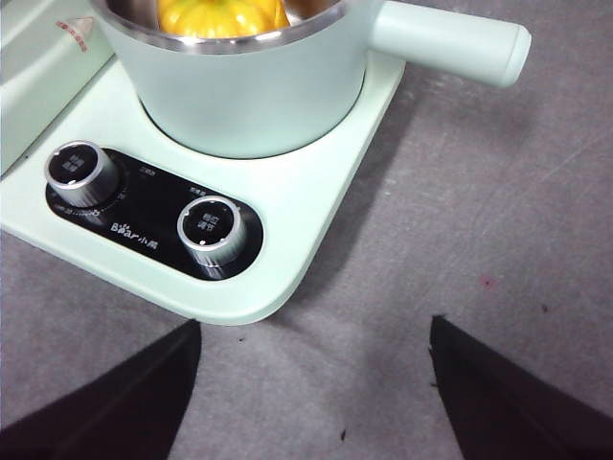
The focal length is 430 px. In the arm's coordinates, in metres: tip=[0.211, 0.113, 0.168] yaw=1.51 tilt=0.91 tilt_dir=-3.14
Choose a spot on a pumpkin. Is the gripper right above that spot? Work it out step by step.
Pumpkin: at (223, 16)
Spot straight below the gripper: (333, 411)
Error right in the image ≈ -0.057 m
Error up in the image ≈ 0.195 m
Image right, in the arm's axes = (cos(yaw), sin(yaw)) = (cos(1.51), sin(1.51)) = (0.061, 0.998)
Image up, in the arm's axes = (-sin(yaw), cos(yaw)) = (-0.998, 0.061)
Move = error right × image right + error up × image up = -0.057 × (0.061, 0.998) + 0.195 × (-0.998, 0.061) = (-0.198, -0.045) m
Target = tip + move = (0.211, 0.113) + (-0.198, -0.045) = (0.013, 0.068) m
Distance to move = √((-0.198)² + (-0.045)²) = 0.203 m
Lined up (within 0.02 m)? 0.203 ≥ 0.02, so no
